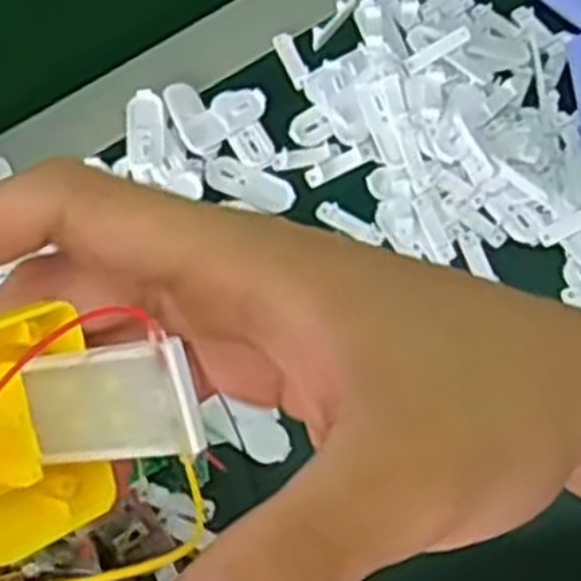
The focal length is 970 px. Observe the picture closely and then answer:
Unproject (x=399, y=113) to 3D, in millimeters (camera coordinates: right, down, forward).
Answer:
(56, -92, 511)

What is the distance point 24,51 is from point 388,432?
2.270 ft

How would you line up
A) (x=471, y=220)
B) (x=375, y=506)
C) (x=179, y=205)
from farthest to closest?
1. (x=471, y=220)
2. (x=179, y=205)
3. (x=375, y=506)

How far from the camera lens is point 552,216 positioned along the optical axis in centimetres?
49.2

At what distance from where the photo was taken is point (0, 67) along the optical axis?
78.5cm

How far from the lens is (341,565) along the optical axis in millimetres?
162

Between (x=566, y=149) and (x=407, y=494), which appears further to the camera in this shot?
(x=566, y=149)

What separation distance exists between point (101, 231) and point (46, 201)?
0.039 ft

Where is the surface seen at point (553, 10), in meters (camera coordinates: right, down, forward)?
(0.143, -0.153, 0.541)

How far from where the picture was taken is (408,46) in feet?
1.735

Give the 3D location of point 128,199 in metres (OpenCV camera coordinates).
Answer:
(-0.032, -0.018, 0.190)

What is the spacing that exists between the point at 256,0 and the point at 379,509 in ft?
1.459

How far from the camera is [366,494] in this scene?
171 mm

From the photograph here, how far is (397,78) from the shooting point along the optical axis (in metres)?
0.516

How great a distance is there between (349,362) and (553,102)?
375mm

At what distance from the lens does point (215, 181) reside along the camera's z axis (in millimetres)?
506

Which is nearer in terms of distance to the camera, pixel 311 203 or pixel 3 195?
pixel 3 195

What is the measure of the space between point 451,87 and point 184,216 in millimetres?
350

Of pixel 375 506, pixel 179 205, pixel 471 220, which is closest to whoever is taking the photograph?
pixel 375 506

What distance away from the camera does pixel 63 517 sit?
0.583 ft

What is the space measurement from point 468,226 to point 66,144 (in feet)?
0.699

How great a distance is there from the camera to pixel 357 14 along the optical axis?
542mm

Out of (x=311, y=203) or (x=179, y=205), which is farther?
(x=311, y=203)
